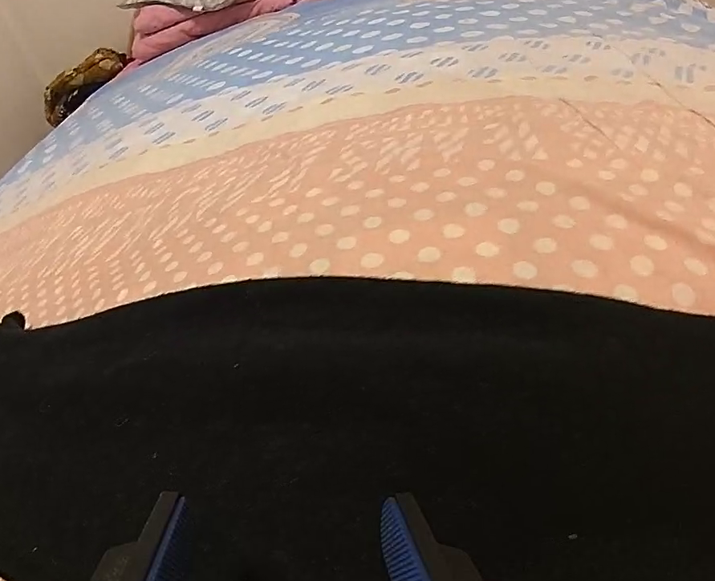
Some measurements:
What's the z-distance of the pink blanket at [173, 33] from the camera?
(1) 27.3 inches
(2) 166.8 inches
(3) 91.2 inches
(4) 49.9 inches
(4) 49.9 inches

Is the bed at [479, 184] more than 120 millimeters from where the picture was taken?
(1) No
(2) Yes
(2) Yes

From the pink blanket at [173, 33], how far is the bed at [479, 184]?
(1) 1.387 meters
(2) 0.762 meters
(1) 1.387 meters

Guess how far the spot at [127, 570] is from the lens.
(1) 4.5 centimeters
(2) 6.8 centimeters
(2) 6.8 centimeters

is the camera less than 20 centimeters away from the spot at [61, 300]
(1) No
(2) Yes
(1) No

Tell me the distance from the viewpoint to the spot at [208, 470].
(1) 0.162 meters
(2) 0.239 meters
(1) 0.162 meters

